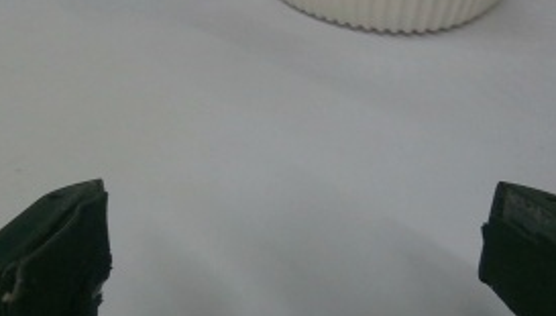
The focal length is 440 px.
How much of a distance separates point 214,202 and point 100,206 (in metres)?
0.089

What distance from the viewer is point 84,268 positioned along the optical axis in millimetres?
77

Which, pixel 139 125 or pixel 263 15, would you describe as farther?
pixel 263 15

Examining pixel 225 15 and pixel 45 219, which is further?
pixel 225 15

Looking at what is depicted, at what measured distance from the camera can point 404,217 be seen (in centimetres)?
16.5

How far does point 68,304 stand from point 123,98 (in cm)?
16.4

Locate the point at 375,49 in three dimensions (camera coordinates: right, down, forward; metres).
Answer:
(0.051, -0.057, 0.241)

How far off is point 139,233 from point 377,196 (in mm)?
92

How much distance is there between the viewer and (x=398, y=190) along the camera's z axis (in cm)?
17.4

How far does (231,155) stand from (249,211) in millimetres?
31

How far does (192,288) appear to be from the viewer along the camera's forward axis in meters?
0.146

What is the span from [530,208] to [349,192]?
0.307ft

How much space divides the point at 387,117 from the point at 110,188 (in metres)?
0.125

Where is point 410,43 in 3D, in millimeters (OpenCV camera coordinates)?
(70, -61, 244)

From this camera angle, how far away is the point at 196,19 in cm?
27.2

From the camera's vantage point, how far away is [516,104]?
0.676ft

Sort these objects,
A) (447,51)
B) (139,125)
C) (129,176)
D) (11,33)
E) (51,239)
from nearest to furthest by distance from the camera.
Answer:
(51,239), (129,176), (139,125), (447,51), (11,33)

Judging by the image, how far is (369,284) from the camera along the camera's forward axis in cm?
14.6

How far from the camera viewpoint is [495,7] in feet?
0.878

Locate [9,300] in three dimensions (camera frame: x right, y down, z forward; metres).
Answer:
(-0.037, 0.020, 0.057)

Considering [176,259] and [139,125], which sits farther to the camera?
[139,125]

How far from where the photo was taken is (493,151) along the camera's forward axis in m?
0.187

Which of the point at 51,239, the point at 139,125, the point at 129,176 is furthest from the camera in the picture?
the point at 139,125
